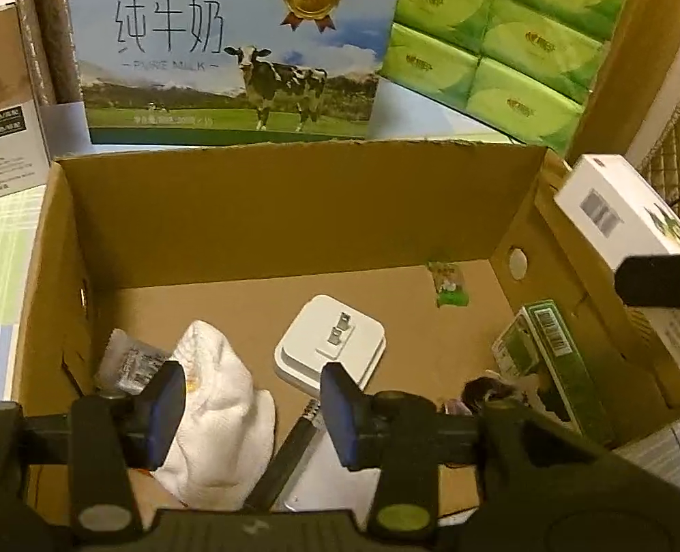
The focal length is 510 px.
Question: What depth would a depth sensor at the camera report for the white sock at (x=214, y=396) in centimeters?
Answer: 24.9

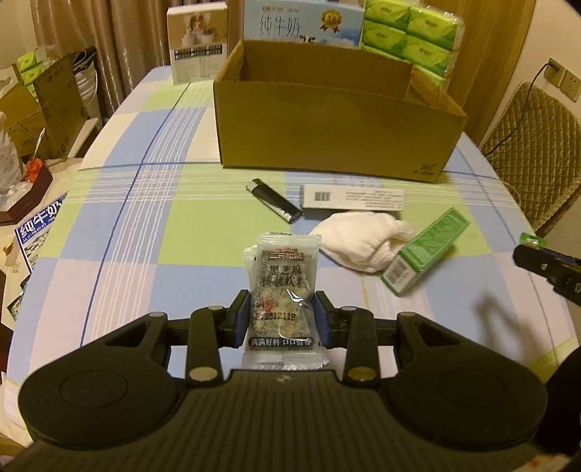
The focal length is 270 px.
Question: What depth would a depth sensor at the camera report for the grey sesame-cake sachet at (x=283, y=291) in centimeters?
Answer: 14.6

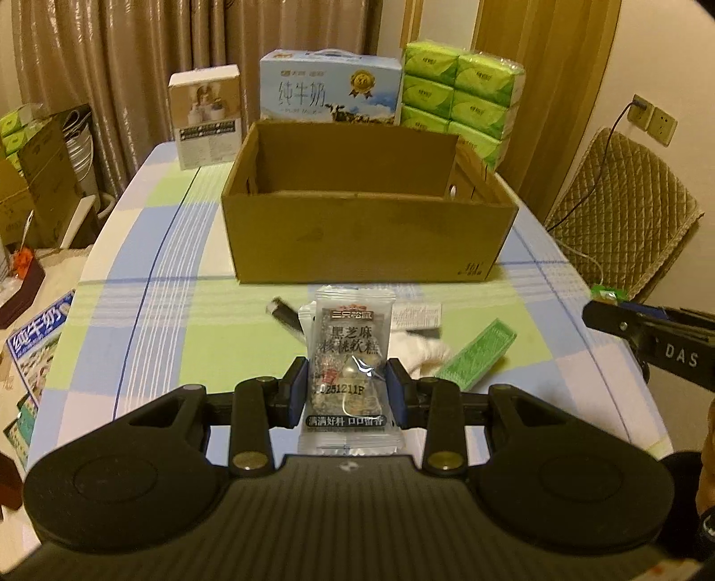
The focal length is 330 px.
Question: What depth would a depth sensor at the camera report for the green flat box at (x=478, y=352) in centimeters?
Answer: 29.8

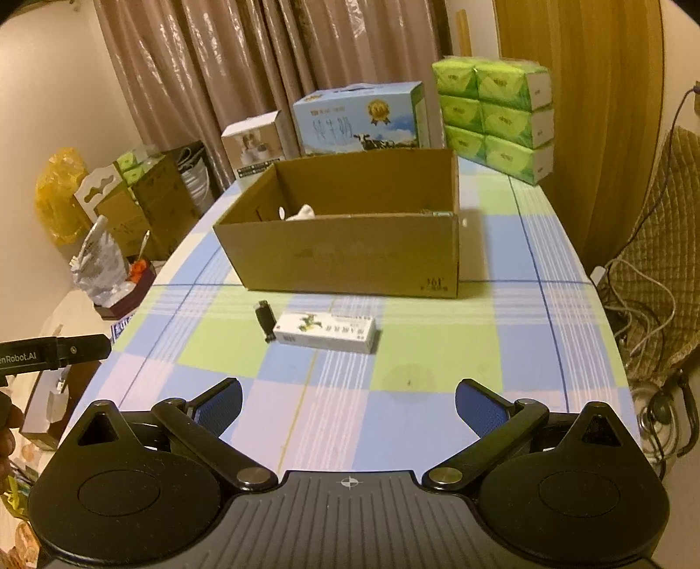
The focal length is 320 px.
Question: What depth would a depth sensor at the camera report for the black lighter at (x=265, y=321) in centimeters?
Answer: 45.8

